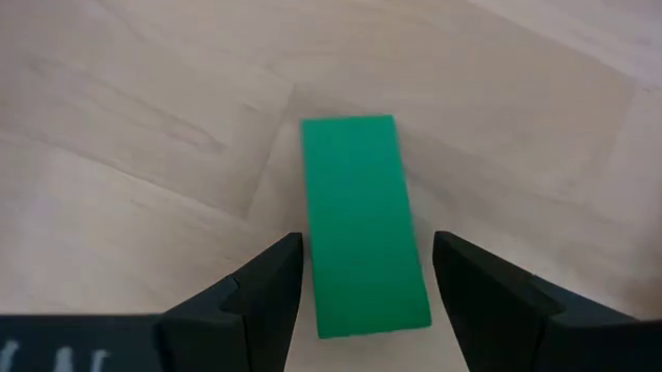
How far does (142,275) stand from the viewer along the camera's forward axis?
0.341ft

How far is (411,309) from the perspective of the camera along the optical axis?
0.09 m

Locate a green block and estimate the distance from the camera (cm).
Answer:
(362, 221), 9.2 cm

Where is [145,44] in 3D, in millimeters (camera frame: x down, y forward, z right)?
(-43, 102, -56)

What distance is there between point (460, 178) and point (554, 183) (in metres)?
0.03

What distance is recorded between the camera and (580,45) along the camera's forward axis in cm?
10.9

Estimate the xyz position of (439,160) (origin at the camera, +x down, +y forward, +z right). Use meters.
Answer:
(-0.008, 0.108, 0.034)

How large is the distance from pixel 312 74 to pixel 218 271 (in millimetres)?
68

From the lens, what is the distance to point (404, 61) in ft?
0.35

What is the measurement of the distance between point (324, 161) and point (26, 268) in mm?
96

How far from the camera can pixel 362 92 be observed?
106 millimetres

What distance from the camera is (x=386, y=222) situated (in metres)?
0.09

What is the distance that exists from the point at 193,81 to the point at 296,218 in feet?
0.17

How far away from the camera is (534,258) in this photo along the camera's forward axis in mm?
110

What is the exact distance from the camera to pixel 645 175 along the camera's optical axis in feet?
0.37
